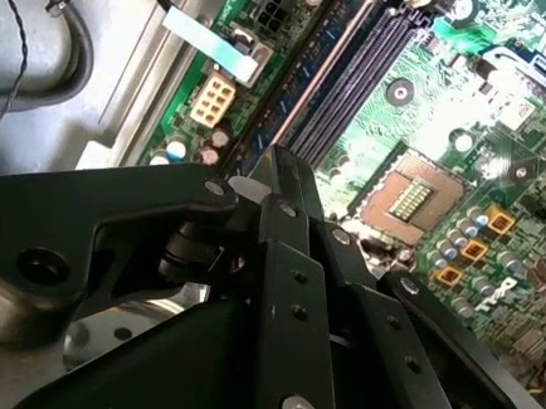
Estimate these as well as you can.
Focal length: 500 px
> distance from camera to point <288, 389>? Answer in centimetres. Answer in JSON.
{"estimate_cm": 6.5}
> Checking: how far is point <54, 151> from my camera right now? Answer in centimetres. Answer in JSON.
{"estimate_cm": 22.3}
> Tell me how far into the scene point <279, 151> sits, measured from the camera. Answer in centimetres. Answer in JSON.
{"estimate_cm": 15.2}
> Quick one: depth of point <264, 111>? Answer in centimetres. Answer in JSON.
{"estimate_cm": 19.6}
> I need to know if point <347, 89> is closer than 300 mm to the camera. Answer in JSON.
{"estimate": true}
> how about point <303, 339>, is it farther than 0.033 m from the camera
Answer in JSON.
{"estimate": true}
